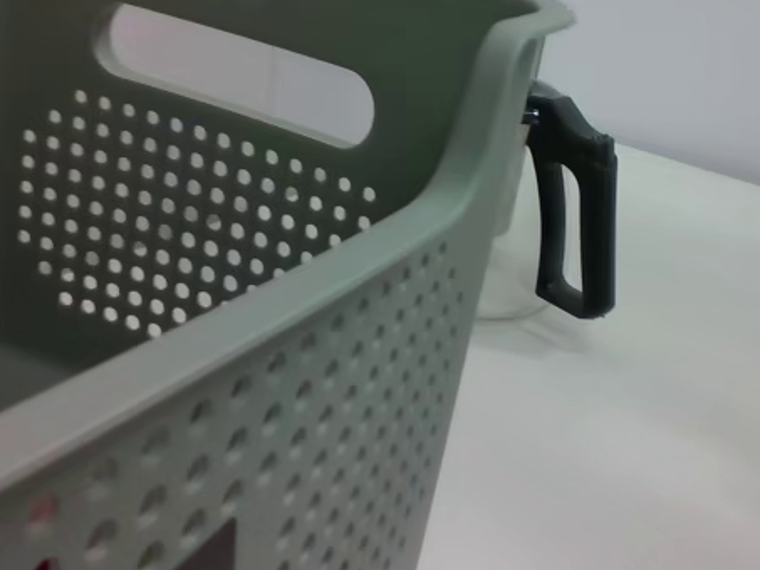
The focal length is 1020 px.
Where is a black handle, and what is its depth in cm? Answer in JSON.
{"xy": [562, 139], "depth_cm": 48.1}
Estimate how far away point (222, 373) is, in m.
0.163
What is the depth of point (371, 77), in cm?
32.3
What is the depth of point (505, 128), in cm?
24.4
